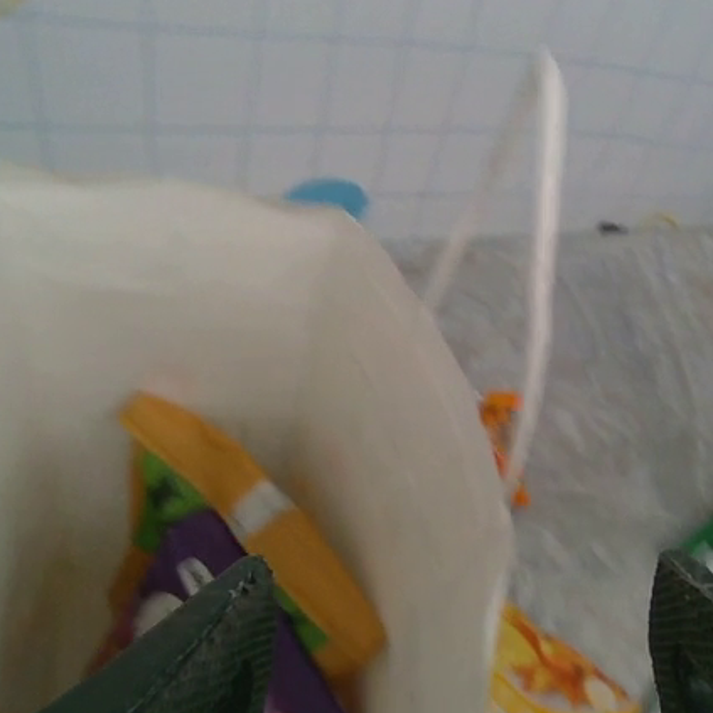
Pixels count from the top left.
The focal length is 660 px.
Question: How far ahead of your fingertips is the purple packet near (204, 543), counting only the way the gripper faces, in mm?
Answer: 150 mm

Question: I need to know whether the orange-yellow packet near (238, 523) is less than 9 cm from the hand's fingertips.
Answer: no

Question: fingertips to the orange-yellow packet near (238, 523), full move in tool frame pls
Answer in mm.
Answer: left 96 mm, down 122 mm, forward 152 mm

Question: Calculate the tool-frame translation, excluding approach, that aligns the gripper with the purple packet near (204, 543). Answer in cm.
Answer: left 11.2 cm, down 13.2 cm

